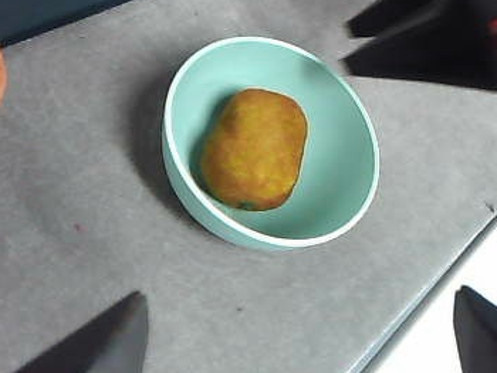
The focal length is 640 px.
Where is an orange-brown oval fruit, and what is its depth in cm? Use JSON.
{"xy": [256, 141], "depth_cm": 33.6}
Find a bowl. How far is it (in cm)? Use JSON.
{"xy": [331, 195], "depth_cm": 35.8}
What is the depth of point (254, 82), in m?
0.383
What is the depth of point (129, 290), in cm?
31.8
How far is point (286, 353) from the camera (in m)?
0.341
